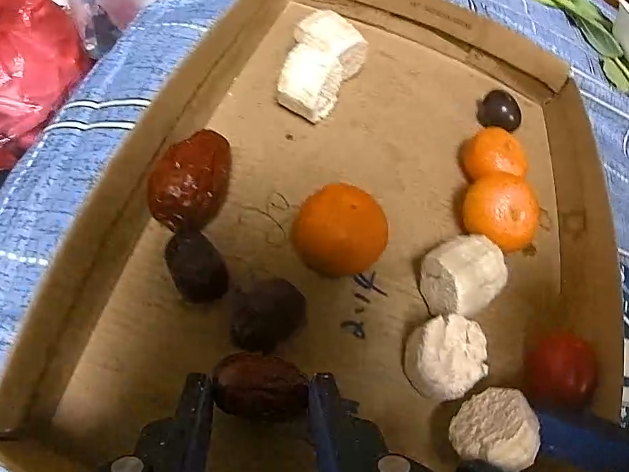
Prompt: If the robot clears objects from left to right in the image, which does it pick first, the dark round fruit at (498, 109) or the orange fruit at (341, 231)?
A. the dark round fruit
B. the orange fruit
Response: B. the orange fruit

Prompt: If the dark round fruit at (498, 109) stays put and the orange fruit at (341, 231) is nudged sideways toward it, is the orange fruit at (341, 231) nudged left or right?
A. left
B. right
Response: B. right

Prompt: For someone behind the camera facing the same way, is the cardboard box at (107, 346) on their left-hand side?
A. yes
B. no
Response: A. yes

